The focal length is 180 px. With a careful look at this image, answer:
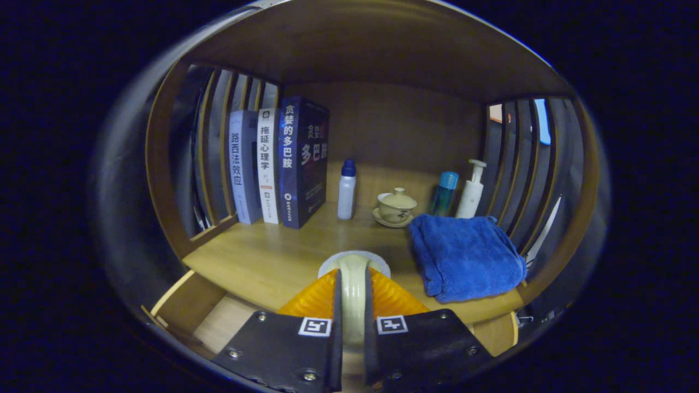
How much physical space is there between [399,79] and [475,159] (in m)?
0.289

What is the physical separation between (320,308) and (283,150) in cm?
26.9

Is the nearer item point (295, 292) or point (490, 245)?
point (295, 292)

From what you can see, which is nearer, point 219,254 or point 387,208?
point 219,254

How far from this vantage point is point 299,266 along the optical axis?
9.09 inches

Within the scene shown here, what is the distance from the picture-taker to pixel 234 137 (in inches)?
9.67

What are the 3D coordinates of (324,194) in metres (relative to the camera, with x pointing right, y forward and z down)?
(-0.075, 0.451, -0.027)

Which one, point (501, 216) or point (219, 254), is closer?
point (219, 254)

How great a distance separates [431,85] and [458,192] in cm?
31.6

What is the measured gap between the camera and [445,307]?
164mm

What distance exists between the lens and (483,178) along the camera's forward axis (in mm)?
329

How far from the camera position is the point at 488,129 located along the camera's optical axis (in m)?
0.298

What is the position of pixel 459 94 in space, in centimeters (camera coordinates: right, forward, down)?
(25.3, 29.0, -30.1)

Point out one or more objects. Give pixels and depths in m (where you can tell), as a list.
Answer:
- desk (262, 262): 0.223 m
- teal bottle (444, 194): 0.336 m
- pump bottle (472, 188): 0.322 m
- open drawer (218, 322)
- white bottle (346, 191): 0.349 m
- folded blue towel (464, 256): 0.188 m

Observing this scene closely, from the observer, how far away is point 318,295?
0.324 ft

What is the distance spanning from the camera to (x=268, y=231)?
0.305 metres

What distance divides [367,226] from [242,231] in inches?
9.91

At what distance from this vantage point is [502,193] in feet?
0.881
